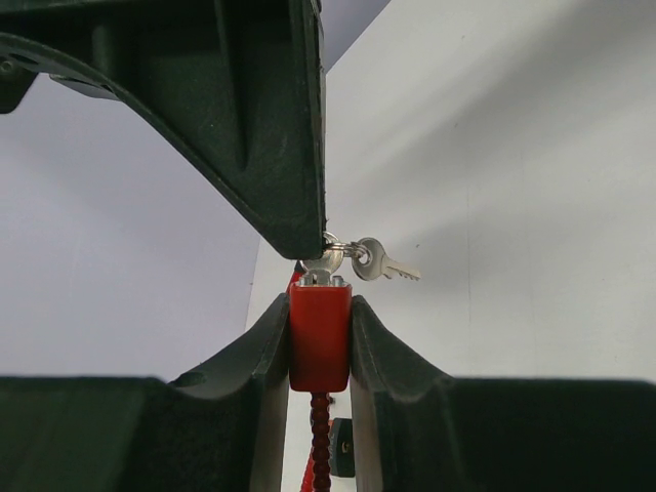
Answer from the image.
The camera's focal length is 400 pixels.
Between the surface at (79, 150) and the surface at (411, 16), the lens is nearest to the surface at (411, 16).
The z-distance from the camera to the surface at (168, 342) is 594 millimeters.
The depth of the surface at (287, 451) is 445 millimeters.
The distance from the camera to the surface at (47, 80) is 590 millimeters.
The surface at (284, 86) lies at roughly 117 millimeters from the camera.
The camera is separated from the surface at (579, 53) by 260 millimeters.
